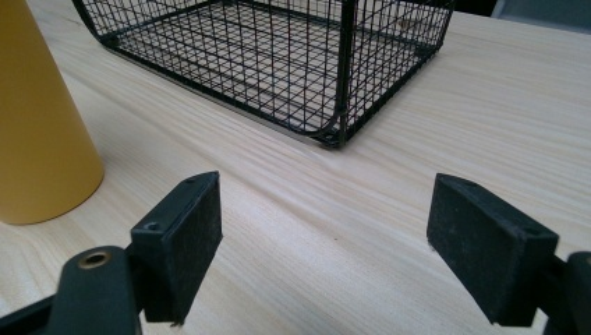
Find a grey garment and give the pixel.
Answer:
The camera can't see the grey garment from here.
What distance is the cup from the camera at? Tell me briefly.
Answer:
It's roughly 142 mm from the lens.
